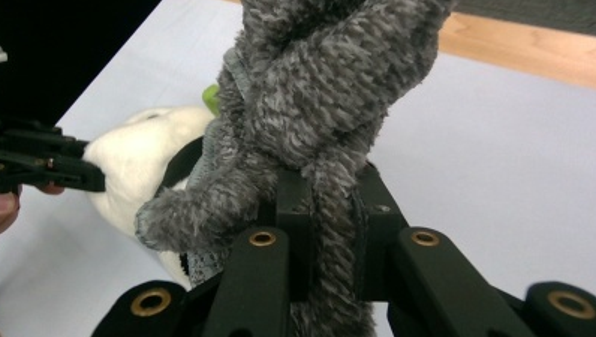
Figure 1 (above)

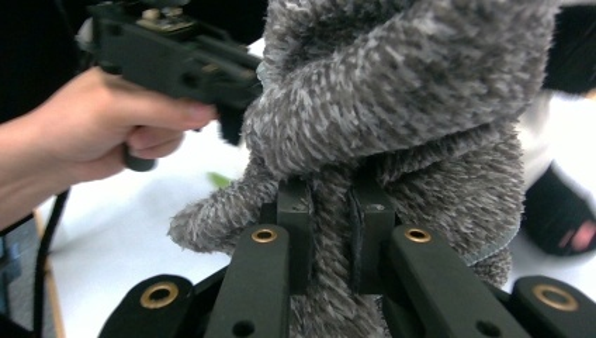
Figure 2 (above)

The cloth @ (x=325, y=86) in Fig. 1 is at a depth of 0.08 m.
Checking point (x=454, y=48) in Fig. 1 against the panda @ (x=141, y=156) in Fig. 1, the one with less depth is the panda @ (x=141, y=156) in Fig. 1.
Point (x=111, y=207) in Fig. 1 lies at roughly 0.26 m from the camera.
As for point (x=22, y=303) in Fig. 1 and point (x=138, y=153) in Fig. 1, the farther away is point (x=22, y=303) in Fig. 1.
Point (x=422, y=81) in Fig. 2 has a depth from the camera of 0.06 m.
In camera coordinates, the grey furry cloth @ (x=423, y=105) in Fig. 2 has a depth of 0.06 m.
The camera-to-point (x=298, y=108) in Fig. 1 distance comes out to 0.08 m.
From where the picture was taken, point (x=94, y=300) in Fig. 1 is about 0.34 m away.
